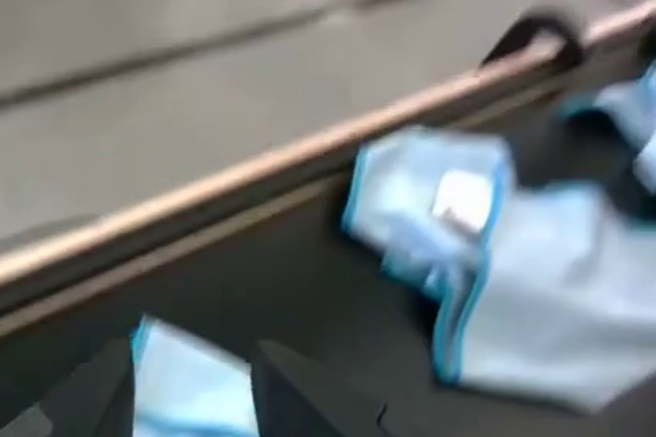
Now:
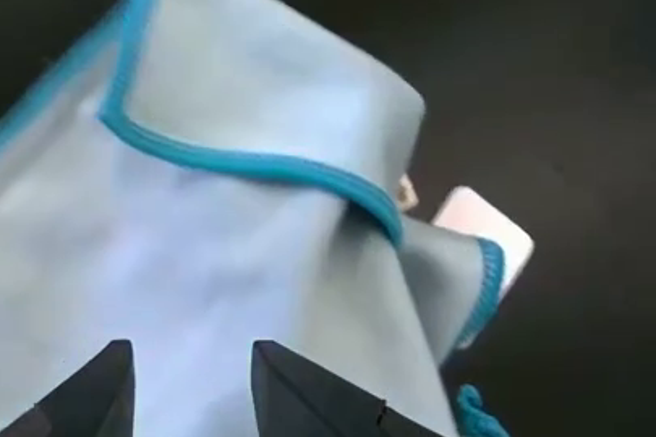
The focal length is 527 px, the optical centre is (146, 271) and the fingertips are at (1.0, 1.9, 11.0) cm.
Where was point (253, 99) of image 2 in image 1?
[194, 389]
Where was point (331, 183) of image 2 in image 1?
[235, 435]
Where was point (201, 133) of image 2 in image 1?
[172, 409]
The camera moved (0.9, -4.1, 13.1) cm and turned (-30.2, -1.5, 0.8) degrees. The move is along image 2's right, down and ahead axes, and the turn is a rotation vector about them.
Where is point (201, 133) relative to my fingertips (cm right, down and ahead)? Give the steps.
Same point in image 1: (172, 409)
Lens distortion: small, but the parallax is too slight for a reliable depth
Estimated depth ~ 15.8 cm
Right of the camera = (x - centre x) * depth / focal length = (201 - 146) * 15.8 / 527 = 1.6 cm
Down from the camera = (y - centre y) * depth / focal length = (133 - 271) * 15.8 / 527 = -4.1 cm
From the fingertips = (right, down, depth) - fingertips = (1.6, -4.1, 15.8) - (1.0, 1.9, 11.0) = (0.6, -6.0, 4.8) cm
Would closing now pinch that exact spot? no
